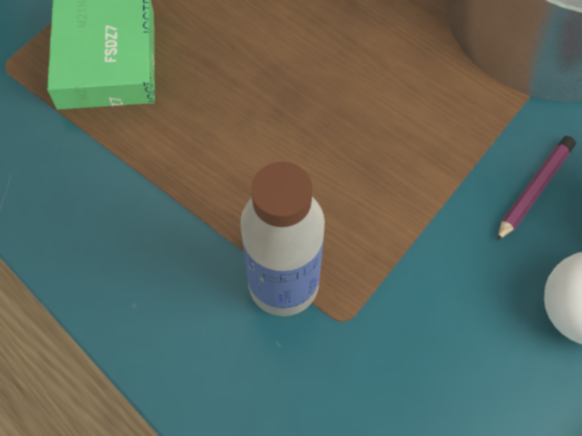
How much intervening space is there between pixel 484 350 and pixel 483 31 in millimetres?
219

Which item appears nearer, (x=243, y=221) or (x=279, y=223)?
(x=279, y=223)

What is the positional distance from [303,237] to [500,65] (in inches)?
9.36

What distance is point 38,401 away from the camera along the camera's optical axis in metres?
1.38

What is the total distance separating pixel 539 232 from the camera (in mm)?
518

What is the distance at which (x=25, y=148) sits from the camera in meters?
0.55

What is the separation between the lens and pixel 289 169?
0.39 m

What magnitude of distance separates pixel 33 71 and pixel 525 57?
1.144ft

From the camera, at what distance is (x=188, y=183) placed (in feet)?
1.74

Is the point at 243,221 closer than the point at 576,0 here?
Yes

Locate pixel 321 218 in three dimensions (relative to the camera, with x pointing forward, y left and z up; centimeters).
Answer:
(41.4, -1.6, 0.0)

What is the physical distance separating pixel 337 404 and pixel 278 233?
0.436 ft

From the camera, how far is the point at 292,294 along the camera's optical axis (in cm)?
45.7

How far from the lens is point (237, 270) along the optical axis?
1.662ft

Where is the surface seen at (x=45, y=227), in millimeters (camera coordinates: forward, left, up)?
(519, 163, -6)

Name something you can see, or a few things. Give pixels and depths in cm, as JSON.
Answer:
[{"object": "pencil", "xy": [536, 185], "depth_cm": 52.3}, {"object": "bottle", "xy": [283, 239], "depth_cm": 39.7}]

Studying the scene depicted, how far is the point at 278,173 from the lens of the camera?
38.6cm

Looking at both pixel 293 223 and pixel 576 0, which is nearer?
pixel 293 223
